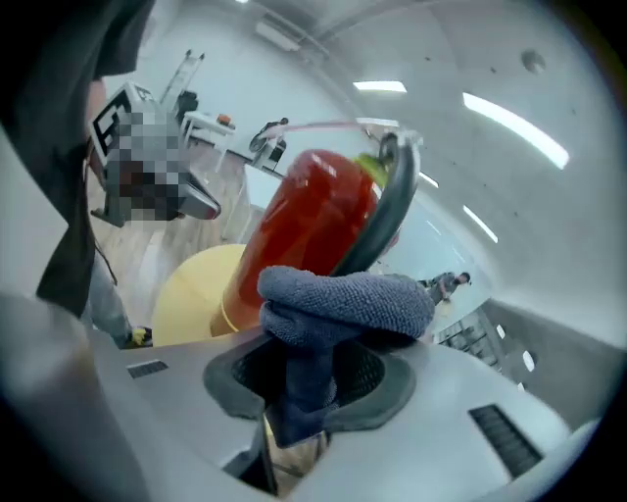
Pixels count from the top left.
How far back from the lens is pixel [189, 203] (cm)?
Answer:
14.7 cm
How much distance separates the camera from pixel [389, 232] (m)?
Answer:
0.079 m
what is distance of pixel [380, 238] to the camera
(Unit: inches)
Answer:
3.1 in
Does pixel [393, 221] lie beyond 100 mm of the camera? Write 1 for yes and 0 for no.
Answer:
0
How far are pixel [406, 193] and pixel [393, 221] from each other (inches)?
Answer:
0.7 in
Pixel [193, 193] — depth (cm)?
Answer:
14.6 cm
